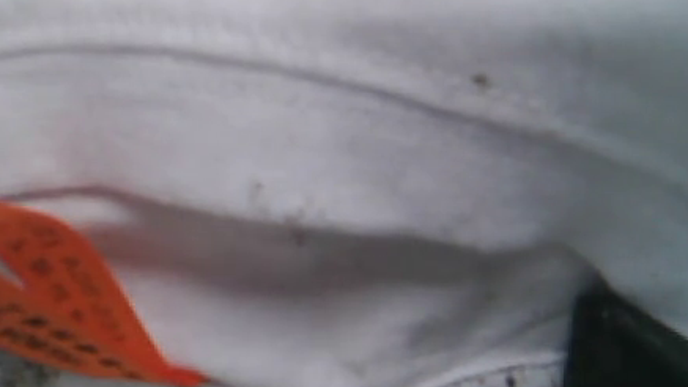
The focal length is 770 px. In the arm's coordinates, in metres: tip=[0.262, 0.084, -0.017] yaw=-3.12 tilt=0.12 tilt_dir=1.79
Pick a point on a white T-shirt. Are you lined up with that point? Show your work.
White T-shirt: pixel (133, 66)
Where the gripper would land: (269, 352)
Offset right in the image ≈ -0.018 m
Offset up in the image ≈ 0.048 m
Image right, in the arm's axes = (cos(yaw), sin(yaw)) = (cos(-3.12), sin(-3.12)) = (-1.000, -0.022)
Image up, in the arm's axes = (-sin(yaw), cos(yaw)) = (0.022, -1.000)
Move = offset right × image right + offset up × image up = -0.018 × (-1.000, -0.022) + 0.048 × (0.022, -1.000) = (0.019, -0.048) m
New position = tip + move = (0.262, 0.084) + (0.019, -0.048) = (0.281, 0.036) m
Length of the move = √(0.019² + (-0.048)²) = 0.052 m
Lined up (within 0.02 m)? 0.052 ≥ 0.02, so no
